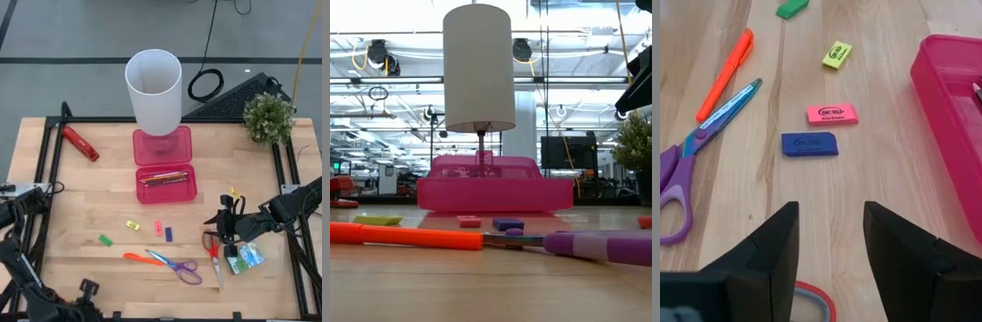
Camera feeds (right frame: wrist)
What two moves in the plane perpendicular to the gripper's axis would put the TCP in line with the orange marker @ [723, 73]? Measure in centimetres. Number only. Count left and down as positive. (9.2, -3.8)
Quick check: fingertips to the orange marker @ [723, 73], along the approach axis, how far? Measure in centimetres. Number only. 21.1
